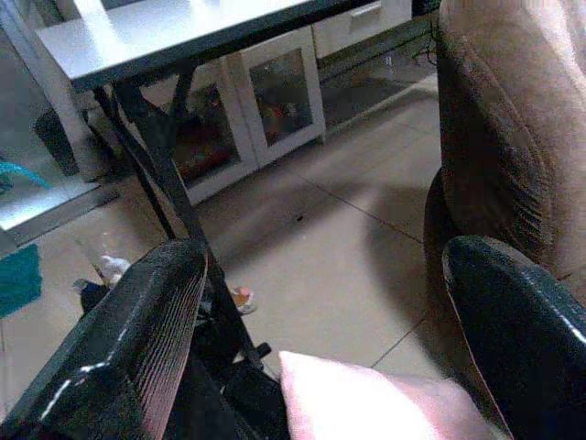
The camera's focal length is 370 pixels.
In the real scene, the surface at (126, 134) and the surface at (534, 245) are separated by 81.8 cm, point to point.
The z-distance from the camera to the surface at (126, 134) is 85.5 cm.
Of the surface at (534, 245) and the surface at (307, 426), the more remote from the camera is the surface at (307, 426).
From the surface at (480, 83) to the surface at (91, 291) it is 78.0 cm.
